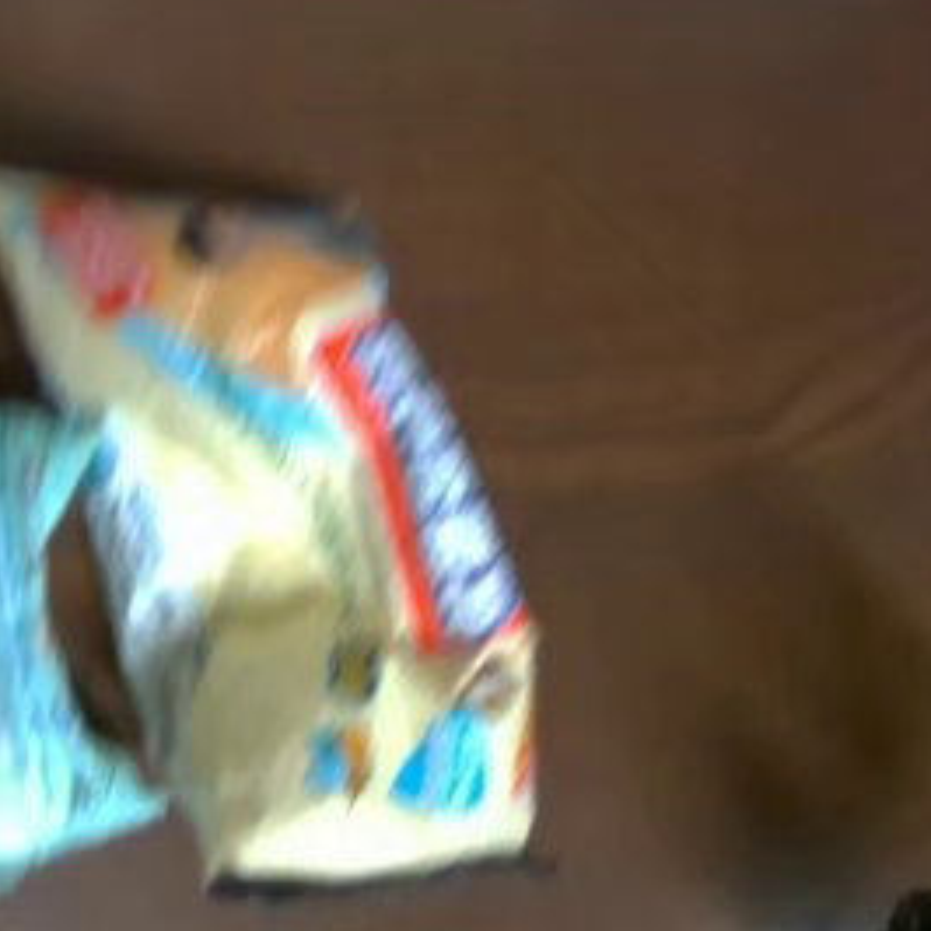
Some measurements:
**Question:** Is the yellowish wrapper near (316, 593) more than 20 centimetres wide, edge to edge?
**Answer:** no

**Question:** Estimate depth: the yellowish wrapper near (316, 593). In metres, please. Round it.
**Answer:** approximately 0.29 metres

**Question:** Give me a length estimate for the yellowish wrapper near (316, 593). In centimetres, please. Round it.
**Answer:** approximately 16 centimetres

